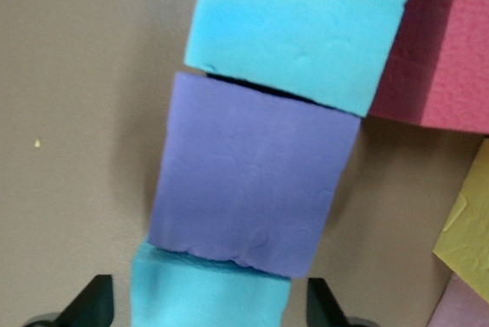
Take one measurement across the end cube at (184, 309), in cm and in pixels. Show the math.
True span: about 5.5 cm
Edges: (131, 307), (282, 315)
Span in pixels = sqrt((282 - 131)^2 + (315 - 307)^2) = 151 px
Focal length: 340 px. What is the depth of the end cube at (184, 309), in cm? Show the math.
Distance = focal length * true span / span in pixels = 340 * 5.5 / 151 = 12.4 cm
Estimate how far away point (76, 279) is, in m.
0.187
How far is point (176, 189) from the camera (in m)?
0.110
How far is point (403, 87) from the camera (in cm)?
11.5
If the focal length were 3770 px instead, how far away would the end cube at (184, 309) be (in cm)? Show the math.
Distance = focal length * true span / span in pixels = 3770 * 5.5 / 151 = 137.3 cm
